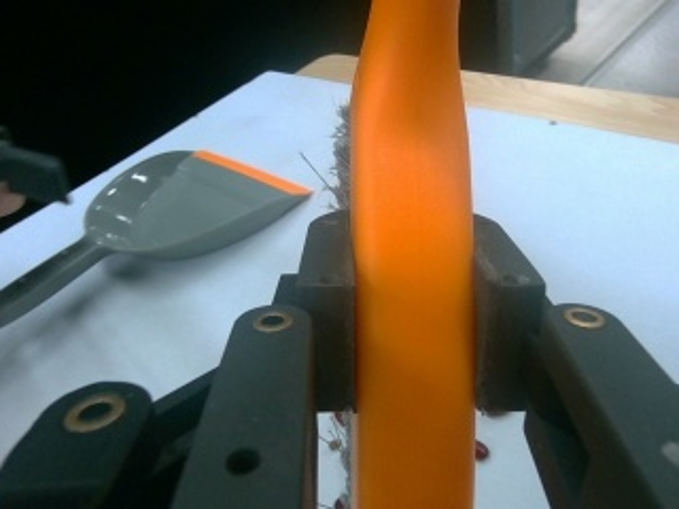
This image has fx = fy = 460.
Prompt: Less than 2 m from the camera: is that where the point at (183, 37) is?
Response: Yep.

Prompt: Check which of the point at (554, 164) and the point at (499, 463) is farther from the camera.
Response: point at (554, 164)

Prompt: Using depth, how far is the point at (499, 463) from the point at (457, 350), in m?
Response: 0.159

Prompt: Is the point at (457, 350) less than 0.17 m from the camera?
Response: Yep.

